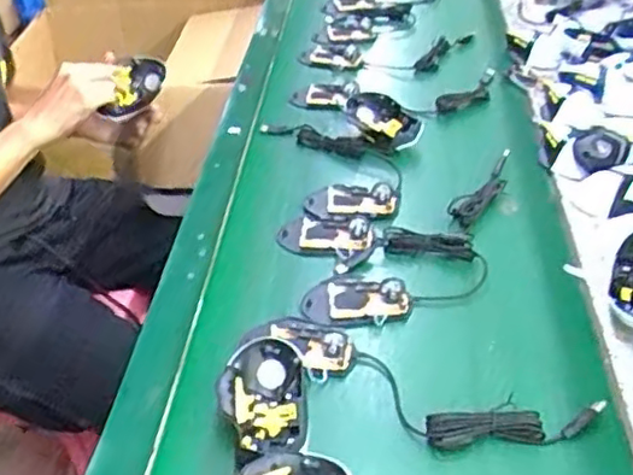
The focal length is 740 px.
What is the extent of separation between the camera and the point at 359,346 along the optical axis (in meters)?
0.724

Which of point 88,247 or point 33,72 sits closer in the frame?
point 88,247

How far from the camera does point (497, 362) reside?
2.280ft

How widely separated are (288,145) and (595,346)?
49.2 cm

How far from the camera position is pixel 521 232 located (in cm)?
83.5

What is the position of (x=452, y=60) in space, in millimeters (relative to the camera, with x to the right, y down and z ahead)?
(219, -284, 1192)

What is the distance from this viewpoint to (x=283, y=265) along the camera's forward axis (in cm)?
82.0

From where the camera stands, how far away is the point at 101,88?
0.998 meters

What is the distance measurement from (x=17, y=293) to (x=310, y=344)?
0.519 m

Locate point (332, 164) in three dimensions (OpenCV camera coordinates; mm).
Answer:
(21, -95, 971)

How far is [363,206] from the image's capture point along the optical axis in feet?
2.850

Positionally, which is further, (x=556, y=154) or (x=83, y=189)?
(x=83, y=189)

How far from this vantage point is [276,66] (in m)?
1.181

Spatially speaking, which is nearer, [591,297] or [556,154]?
[591,297]

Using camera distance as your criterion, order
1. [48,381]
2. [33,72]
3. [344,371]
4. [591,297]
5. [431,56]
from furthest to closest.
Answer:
[33,72], [431,56], [48,381], [591,297], [344,371]

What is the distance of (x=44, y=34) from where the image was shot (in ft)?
5.097

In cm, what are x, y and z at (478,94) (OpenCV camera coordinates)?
(23.4, -20.7, 107.1)

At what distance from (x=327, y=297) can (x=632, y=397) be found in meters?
0.299

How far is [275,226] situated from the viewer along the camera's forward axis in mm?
858

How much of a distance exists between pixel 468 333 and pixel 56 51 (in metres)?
1.245

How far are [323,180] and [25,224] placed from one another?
44.5cm

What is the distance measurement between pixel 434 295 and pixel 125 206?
23.73 inches

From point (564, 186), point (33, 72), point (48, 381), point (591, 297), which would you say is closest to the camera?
point (591, 297)
